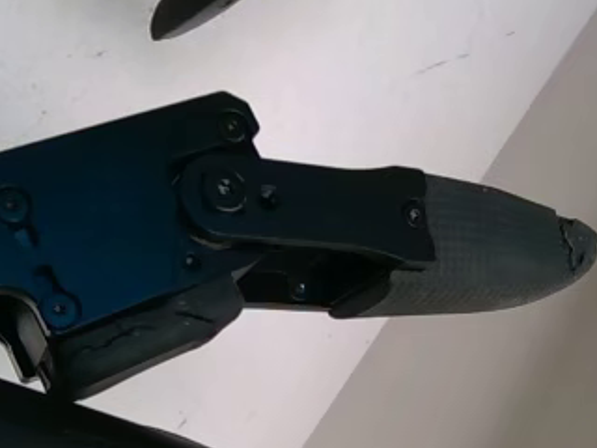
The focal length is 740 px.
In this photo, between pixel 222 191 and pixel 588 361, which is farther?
pixel 588 361

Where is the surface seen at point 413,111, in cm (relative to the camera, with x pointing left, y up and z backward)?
(-9.4, 9.1, -62.2)

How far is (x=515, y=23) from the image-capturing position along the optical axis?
73.9 cm

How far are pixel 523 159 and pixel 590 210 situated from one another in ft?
0.311

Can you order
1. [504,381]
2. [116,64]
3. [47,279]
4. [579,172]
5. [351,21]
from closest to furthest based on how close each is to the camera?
[47,279]
[116,64]
[351,21]
[504,381]
[579,172]

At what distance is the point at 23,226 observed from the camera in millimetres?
80

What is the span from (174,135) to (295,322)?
516mm

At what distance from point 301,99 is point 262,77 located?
0.048 meters

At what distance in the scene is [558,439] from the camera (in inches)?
27.76

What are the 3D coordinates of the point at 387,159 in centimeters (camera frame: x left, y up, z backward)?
(-7.2, 5.2, -61.8)

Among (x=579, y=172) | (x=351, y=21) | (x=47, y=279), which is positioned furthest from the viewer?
(x=579, y=172)

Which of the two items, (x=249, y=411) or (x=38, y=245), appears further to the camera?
(x=249, y=411)

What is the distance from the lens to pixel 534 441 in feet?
2.319

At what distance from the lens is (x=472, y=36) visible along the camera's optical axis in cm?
66.7

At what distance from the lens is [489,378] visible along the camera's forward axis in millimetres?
743

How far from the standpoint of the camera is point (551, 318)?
764mm

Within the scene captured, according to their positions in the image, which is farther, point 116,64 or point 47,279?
point 116,64

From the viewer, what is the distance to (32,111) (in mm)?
317

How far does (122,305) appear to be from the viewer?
8.2 cm

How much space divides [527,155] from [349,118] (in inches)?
15.31

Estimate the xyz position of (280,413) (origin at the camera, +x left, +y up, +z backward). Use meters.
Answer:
(0.016, -0.168, -0.637)

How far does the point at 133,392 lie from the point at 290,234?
1.261 feet

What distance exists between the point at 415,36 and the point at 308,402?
1.098 ft
